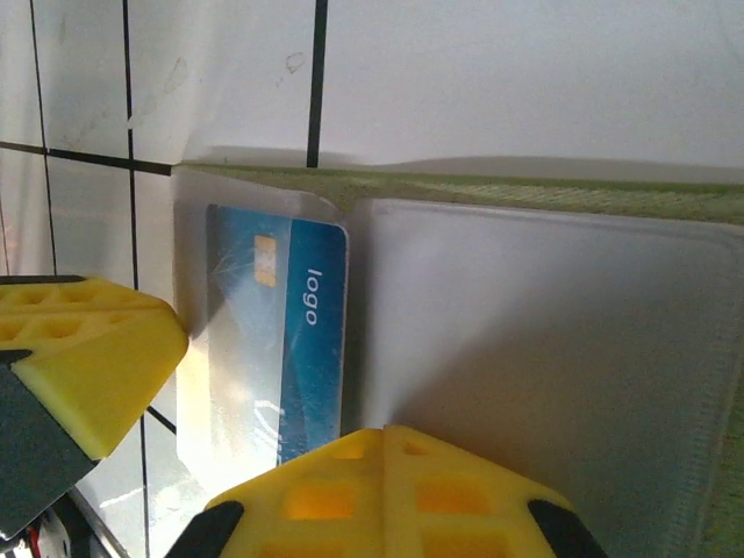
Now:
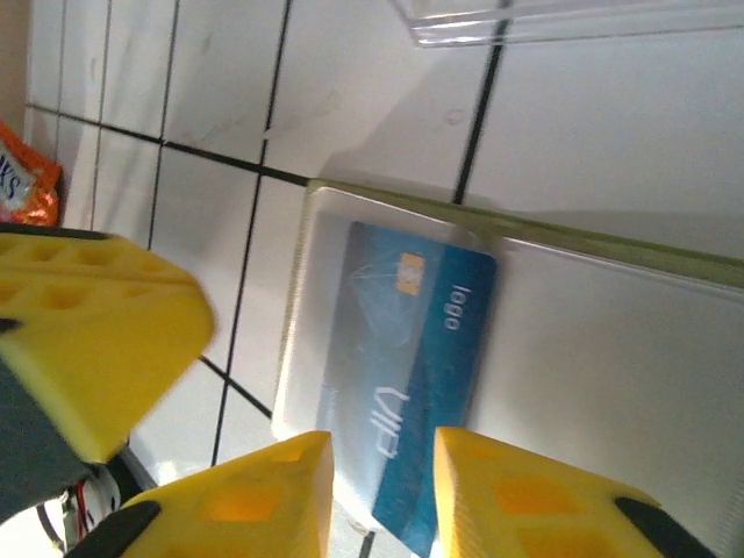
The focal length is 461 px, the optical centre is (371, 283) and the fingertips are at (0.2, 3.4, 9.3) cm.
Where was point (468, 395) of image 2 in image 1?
[340, 403]
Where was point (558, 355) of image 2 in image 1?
[439, 337]
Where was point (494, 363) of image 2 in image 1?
[373, 357]
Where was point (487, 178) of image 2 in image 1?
[337, 130]
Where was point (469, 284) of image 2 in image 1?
[319, 265]
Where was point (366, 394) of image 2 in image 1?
[248, 410]
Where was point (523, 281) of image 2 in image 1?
[388, 250]
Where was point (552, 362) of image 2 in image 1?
[434, 347]
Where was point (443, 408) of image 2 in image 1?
[317, 421]
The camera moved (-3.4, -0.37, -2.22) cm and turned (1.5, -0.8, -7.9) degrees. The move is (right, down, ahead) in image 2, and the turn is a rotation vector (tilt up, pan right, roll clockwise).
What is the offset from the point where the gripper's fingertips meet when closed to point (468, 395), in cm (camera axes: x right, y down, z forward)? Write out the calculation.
Match in image 1: (340, 403)
Lens distortion: small
With the camera's turn undone = (340, 403) rotated by (-1.5, 0.8, 7.9) degrees = (329, 411)
Shift in x = 329 − 468 = -139 px
Pixels from centre = 329 − 371 = -42 px
Depth = (focal length × move right − pixels from centre × move ahead) / shift = (461 × (-3.4) − (-42) × (-2.22)) / (-139) = (-1567.4 − 93.24) / (-139) = -1660.64 / (-139) = 11.9 cm
Right of the camera = (x − centre x) × depth / focal length = (468 − 371) × 11.9 / 461 = 2.5 cm
Down from the camera = (y − centre y) × depth / focal length = (395 − 283) × 11.9 / 461 = 2.9 cm
Offset = (right, down, depth) − fingertips = (2.5, 2.9, 11.9) − (0.2, 3.4, 9.3) = (2.3, -0.5, 2.6) cm
Between the fingers? no
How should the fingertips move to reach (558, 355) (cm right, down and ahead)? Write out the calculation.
Match in image 1: (439, 337)
Lens distortion: small
With the camera's turn undone = (439, 337) rotated by (-1.5, 0.8, 7.9) degrees = (437, 359)
Shift in x = 437 − 558 = -121 px
Pixels from centre = 437 − 371 = 66 px
Depth = (focal length × move right − pixels from centre × move ahead) / shift = (461 × (-3.4) − 66 × (-2.22)) / (-121) = (-1567.4 − (-146.52)) / (-121) = -1420.88 / (-121) = 11.7 cm
Right of the camera = (x − centre x) × depth / focal length = (558 − 371) × 11.7 / 461 = 4.7 cm
Down from the camera = (y − centre y) × depth / focal length = (355 − 283) × 11.7 / 461 = 1.8 cm
Offset = (right, down, depth) − fingertips = (4.7, 1.8, 11.7) − (0.2, 3.4, 9.3) = (4.5, -1.6, 2.4) cm
Between the fingers? no
